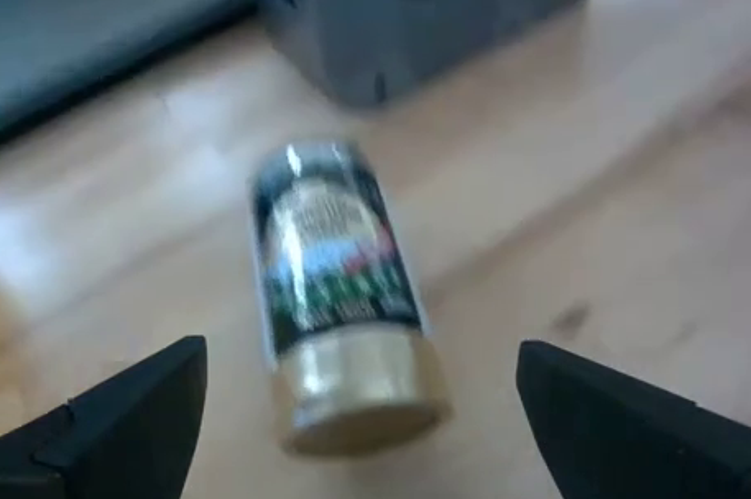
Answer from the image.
> open gripper how much for the gold-lidded jar? Reply in plain English.
For the gold-lidded jar, the width is 5.2 cm.
> Given the gold-lidded jar and the grey bin, return the one closer to the camera. Reply in plain English.
For the gold-lidded jar versus the grey bin, closer to the camera is the gold-lidded jar.
> Report the longest visible dimension of the gold-lidded jar. Reply in plain English.
In the real world, the longest dimension of the gold-lidded jar is about 12.0 cm.
